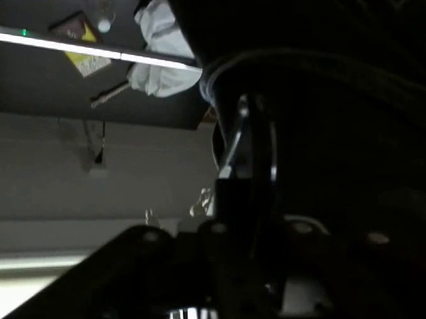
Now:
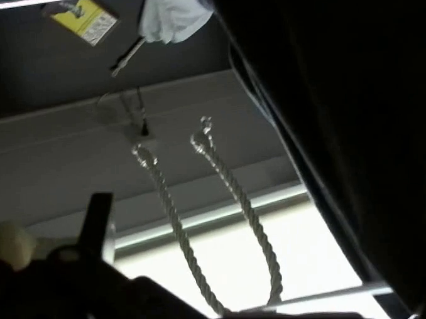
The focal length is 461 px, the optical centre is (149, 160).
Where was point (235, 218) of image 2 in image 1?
hidden
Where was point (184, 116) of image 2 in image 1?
[138, 156]
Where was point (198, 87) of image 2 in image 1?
[156, 132]
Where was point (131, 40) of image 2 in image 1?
[117, 81]
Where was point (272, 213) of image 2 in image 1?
hidden
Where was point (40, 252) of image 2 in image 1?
out of view
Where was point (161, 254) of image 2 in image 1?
hidden
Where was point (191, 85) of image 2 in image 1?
[150, 128]
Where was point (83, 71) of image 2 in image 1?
[65, 94]
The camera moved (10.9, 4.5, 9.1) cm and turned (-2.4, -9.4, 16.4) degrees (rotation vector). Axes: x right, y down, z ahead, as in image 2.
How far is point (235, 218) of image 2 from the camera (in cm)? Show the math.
In image 1: hidden, so can't triangulate
Estimated depth ≈ 150.9 cm
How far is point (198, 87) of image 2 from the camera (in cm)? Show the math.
In image 1: (156, 132)
Lens distortion: small
With the camera's turn undone = (156, 132) rotated by (2.4, 9.4, -16.4) degrees = (220, 100)
Parallax in x = 220 - 198 = 22 px
Pixels from centre = 220 - 149 = 71 px
Depth = (focal length × move right - pixels from centre × move ahead) / parallax = (461 × 10.9 - 71 × 9.1) / 22 = (5024.9 - 646.1) / 22 = 4378.8 / 22 = 199.0 cm
